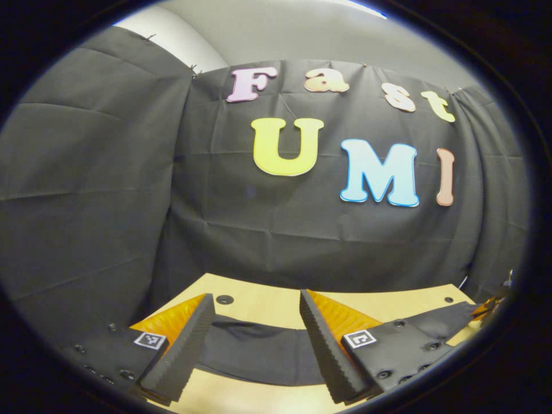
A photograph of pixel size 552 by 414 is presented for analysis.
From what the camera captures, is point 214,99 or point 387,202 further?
point 214,99

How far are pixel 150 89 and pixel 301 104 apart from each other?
94.5 centimetres

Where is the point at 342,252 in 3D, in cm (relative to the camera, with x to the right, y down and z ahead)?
(30.0, 22.7, 76.1)

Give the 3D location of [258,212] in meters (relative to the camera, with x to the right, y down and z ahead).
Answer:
(-0.084, 0.030, 0.881)

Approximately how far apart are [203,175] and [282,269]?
72.1cm

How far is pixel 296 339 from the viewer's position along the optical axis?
37.1 centimetres

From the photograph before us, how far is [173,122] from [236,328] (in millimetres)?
1370

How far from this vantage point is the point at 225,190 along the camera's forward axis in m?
0.939

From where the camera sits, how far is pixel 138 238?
0.862m

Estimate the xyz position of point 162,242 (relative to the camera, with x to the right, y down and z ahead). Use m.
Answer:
(-0.792, 0.288, 1.093)

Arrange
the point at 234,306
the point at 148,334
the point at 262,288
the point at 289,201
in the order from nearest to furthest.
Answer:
the point at 148,334, the point at 234,306, the point at 262,288, the point at 289,201

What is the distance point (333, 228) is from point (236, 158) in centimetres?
62.1

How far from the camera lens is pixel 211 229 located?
966 millimetres

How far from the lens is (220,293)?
23.34 inches

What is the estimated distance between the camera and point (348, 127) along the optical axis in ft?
2.499

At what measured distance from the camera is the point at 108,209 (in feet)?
2.079

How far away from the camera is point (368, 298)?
1.912 feet

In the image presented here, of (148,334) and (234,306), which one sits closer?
(148,334)

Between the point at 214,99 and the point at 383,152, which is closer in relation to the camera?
the point at 383,152

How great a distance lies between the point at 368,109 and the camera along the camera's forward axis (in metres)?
0.728

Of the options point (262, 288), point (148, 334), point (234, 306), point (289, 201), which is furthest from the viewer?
point (289, 201)

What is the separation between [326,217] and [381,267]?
1.254 feet

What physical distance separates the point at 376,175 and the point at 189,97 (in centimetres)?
139.0
